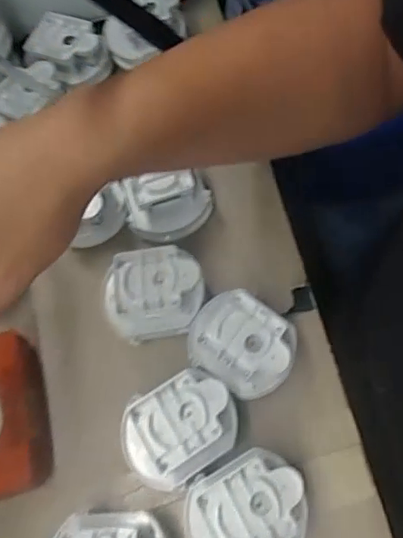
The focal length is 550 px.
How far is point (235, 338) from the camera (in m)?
0.34
